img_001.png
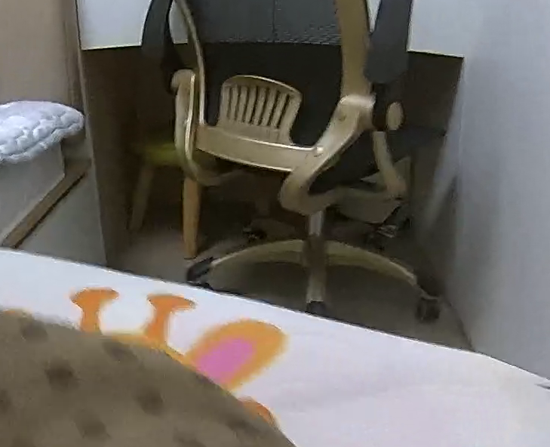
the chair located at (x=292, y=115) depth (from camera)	1.05 m
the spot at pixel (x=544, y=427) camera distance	0.27 m
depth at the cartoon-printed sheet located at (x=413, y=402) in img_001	0.27 m
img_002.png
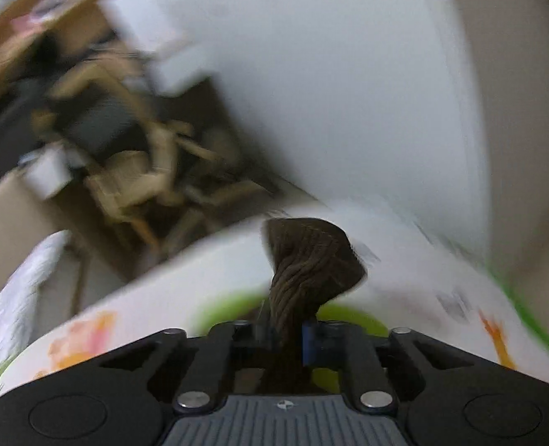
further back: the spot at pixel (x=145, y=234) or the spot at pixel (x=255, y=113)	the spot at pixel (x=145, y=234)
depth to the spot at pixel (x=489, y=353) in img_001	1.13 m
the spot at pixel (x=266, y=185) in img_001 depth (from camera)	1.15 m
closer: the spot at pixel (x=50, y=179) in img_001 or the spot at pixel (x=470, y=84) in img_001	the spot at pixel (x=50, y=179) in img_001
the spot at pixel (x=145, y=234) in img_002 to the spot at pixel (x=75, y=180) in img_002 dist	0.49 m
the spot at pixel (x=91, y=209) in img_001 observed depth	1.35 m
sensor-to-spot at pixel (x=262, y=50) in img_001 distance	1.20 m
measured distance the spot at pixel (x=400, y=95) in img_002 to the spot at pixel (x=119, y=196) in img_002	0.96 m
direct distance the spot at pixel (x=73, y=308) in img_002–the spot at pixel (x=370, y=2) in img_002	1.14 m
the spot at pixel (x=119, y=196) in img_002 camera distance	1.02 m
